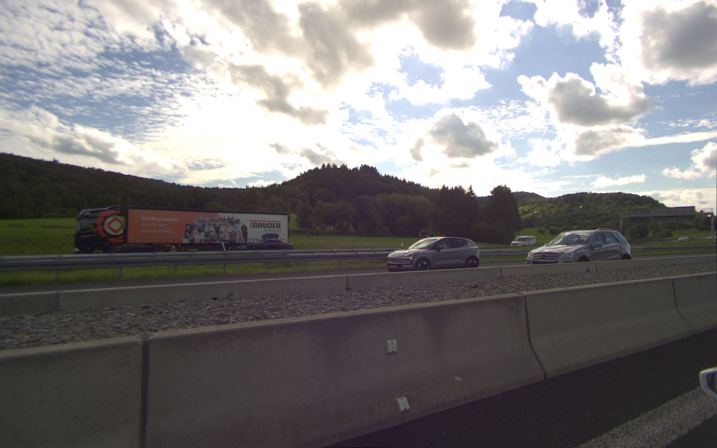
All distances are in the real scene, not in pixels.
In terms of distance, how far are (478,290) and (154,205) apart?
101ft

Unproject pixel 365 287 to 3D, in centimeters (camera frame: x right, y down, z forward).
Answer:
(7, 89, 562)

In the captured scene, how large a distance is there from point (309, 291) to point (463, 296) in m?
2.14

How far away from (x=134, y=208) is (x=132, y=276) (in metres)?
16.9

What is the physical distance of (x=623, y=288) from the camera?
4.98 m

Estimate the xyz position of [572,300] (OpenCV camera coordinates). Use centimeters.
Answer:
(250, 84, 435)

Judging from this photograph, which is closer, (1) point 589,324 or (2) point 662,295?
(1) point 589,324

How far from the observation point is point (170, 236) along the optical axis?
3031cm

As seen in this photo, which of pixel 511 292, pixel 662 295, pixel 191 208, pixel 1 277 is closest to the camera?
pixel 511 292

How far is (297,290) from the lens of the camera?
5.23 metres

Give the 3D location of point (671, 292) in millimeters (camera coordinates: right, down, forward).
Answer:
(4782, 978, 5674)

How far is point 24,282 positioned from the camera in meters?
12.9

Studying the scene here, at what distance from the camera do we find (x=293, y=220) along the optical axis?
121 feet

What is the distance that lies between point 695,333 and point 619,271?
9.85 ft

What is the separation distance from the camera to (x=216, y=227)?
3263cm

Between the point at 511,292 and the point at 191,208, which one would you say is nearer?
the point at 511,292

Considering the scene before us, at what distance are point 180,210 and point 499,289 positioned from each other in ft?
102

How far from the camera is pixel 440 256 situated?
14.8 m

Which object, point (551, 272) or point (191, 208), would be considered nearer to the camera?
point (551, 272)

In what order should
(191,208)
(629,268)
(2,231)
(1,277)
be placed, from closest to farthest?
(629,268) < (1,277) < (191,208) < (2,231)

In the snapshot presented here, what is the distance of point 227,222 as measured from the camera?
1309 inches

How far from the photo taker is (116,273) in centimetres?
1483

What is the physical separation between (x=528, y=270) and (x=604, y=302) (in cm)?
325
